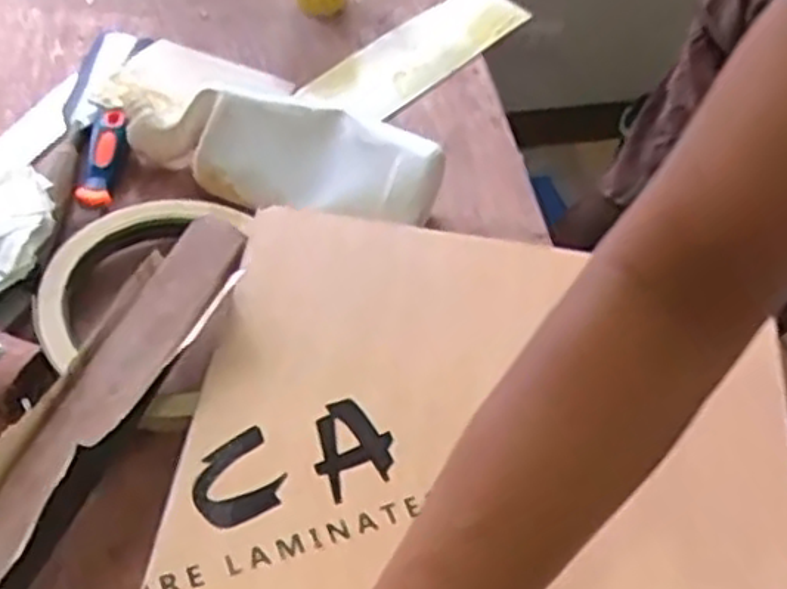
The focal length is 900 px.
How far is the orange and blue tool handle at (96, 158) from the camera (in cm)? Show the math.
Endpoints: (115, 107), (90, 209)
Actual size ≈ 8.4 cm
Size in pixels = √((115 − 90)² + (209 − 107)²) = 105 px
Distance from the camera = focal length × actual size / size in pixels = 900 × 8.4 / 105 = 72.0 cm
